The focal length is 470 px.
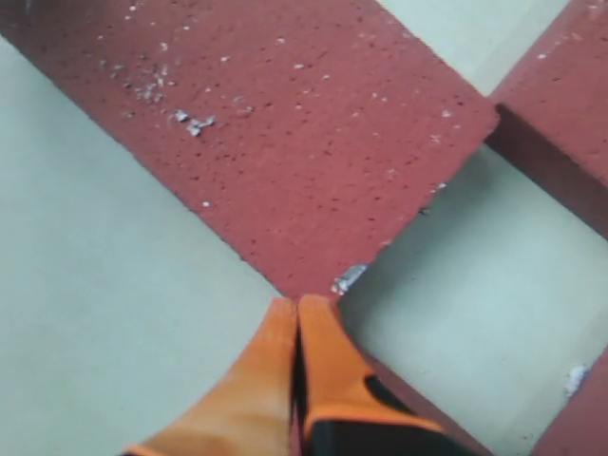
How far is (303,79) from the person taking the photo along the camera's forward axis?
20.3 cm

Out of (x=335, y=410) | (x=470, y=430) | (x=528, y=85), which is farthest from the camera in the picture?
(x=470, y=430)

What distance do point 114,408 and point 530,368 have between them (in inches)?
8.50

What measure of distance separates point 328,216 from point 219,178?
0.049 m

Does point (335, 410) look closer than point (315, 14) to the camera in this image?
Yes

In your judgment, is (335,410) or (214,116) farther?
(214,116)

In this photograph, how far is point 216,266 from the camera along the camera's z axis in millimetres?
249

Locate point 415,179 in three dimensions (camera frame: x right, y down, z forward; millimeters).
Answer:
(48, -12, 199)

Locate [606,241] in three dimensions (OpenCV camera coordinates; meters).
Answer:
(0.155, 0.017, 0.242)

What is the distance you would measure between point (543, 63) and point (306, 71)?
10.0 centimetres

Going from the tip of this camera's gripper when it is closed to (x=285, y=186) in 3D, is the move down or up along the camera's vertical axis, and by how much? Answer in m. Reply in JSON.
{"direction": "up", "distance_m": 0.041}

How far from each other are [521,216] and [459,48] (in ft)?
0.306

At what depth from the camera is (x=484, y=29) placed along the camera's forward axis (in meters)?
0.248

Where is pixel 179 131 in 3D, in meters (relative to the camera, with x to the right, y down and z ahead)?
(-0.054, -0.033, 0.203)

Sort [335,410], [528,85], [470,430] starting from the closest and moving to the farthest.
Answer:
1. [335,410]
2. [528,85]
3. [470,430]

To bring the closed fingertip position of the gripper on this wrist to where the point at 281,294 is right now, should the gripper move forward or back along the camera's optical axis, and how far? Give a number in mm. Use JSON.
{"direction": "forward", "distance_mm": 79}

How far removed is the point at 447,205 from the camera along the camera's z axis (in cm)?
24.5

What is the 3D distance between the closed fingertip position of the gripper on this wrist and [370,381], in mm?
42

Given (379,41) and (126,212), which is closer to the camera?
(379,41)

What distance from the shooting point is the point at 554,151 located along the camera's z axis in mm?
202

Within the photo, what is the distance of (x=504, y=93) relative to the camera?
20.0 cm

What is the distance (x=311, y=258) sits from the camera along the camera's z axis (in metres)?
0.199

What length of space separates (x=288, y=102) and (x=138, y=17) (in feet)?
0.250

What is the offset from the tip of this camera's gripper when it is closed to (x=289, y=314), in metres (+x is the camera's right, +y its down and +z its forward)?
(-0.003, -0.008, -0.016)

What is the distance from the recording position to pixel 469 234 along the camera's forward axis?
0.802 feet

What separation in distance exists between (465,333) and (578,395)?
0.061 meters

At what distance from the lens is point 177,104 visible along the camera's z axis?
0.670 feet
